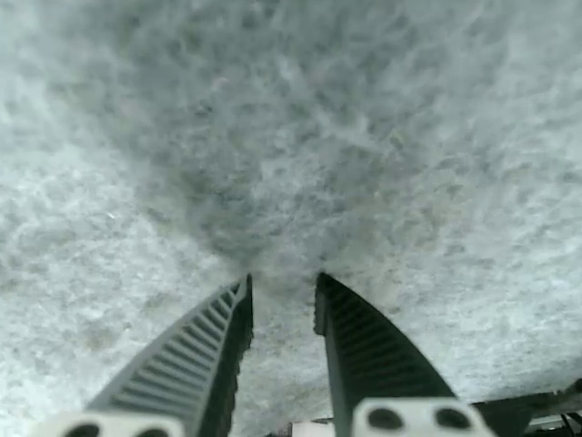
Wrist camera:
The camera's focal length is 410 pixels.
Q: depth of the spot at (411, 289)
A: It's 134 millimetres away.
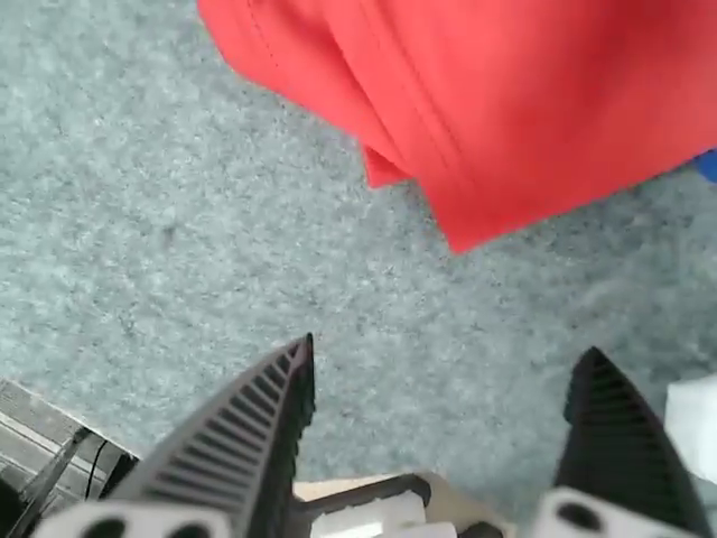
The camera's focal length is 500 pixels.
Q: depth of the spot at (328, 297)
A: It's 208 millimetres away.
